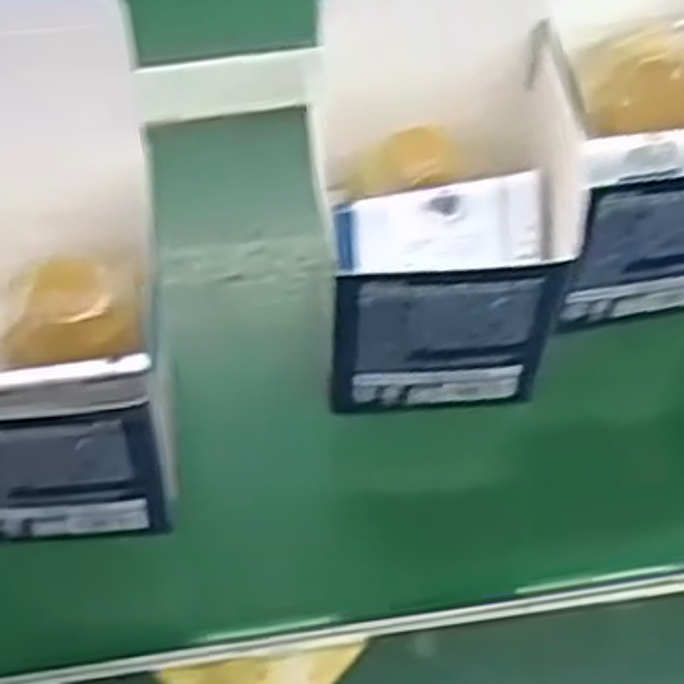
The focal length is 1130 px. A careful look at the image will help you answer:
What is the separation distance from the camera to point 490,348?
0.422 meters

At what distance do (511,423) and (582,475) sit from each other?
0.120 feet

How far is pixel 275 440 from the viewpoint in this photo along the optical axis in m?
0.474

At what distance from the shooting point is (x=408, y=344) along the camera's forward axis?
0.415m

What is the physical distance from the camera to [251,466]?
0.472 m

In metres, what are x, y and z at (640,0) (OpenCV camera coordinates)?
(0.111, -0.127, 0.424)

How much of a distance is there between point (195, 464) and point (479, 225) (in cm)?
15.5

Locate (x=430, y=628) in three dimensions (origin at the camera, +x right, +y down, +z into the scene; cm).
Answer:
(3.0, 9.8, 39.9)

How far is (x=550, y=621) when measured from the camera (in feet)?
1.309

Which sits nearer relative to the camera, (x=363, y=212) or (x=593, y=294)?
(x=363, y=212)

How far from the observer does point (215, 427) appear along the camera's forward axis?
0.469 metres

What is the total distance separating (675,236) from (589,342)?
0.244 feet

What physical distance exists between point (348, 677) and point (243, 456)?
4.37 inches

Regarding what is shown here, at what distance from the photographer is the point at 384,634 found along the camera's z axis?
0.399 m

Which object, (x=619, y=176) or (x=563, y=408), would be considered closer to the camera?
(x=619, y=176)

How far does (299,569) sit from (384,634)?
84mm

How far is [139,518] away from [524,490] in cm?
17.0

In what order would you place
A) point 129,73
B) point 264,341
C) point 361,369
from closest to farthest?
point 129,73, point 361,369, point 264,341

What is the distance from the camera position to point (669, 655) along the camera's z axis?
395mm

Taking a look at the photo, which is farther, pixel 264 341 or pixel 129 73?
pixel 264 341

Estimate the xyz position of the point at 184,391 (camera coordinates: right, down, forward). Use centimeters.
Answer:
(-6.5, 2.0, 46.5)

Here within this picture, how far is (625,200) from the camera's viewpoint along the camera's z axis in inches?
16.34

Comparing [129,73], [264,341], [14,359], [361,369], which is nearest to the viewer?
[129,73]
